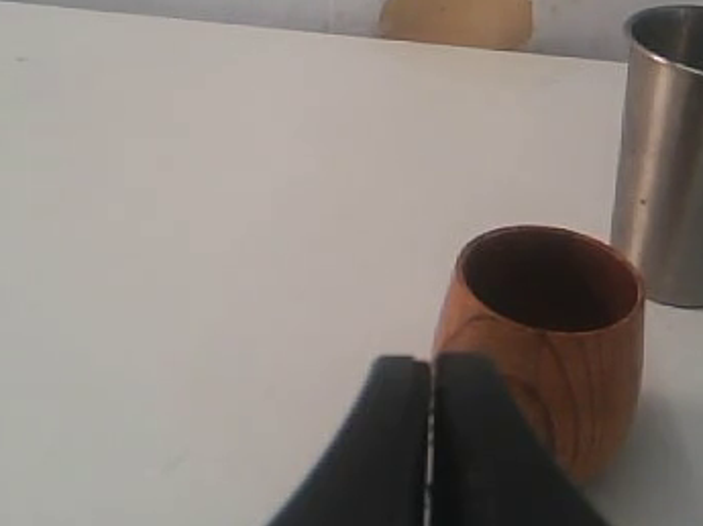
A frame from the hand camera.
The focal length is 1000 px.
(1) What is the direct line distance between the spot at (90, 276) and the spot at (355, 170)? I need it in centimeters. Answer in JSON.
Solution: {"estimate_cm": 16.6}
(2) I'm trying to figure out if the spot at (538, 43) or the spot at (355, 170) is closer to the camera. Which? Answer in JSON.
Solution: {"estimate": "spot at (355, 170)"}
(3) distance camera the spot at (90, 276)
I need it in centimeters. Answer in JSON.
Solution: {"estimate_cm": 46.8}
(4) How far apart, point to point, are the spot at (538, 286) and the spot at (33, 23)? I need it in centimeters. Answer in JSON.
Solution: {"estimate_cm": 47.9}
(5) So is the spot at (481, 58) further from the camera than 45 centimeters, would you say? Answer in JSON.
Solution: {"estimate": true}
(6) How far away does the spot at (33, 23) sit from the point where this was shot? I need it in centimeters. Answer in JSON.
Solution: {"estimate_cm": 71.4}
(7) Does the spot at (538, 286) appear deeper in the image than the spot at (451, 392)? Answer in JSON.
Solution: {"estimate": true}
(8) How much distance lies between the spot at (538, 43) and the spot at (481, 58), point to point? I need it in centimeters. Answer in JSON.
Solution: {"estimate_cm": 5.7}
